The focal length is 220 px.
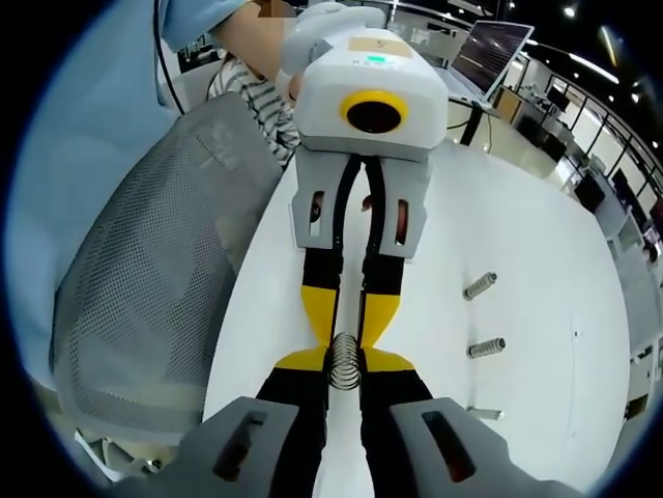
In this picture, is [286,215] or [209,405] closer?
[209,405]

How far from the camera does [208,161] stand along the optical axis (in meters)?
0.227

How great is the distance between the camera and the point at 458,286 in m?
0.254

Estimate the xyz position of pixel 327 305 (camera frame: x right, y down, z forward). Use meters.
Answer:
(-0.007, 0.030, 0.124)

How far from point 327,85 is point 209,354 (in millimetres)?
295

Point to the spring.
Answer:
[344, 361]

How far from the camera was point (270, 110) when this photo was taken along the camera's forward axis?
0.673 metres

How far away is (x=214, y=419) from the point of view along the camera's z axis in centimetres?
4.4

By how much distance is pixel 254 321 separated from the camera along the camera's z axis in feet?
0.723

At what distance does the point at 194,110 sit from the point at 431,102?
0.277 meters

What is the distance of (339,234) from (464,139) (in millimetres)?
686

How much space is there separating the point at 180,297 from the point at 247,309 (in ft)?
0.269

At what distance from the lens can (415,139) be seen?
0.092 m

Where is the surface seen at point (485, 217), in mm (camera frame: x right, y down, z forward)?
(258, -65, 325)

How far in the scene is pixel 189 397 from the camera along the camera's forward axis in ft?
0.554

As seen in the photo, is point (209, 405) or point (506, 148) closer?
point (209, 405)

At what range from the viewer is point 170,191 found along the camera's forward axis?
0.184m

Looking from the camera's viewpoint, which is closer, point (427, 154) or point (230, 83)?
point (427, 154)
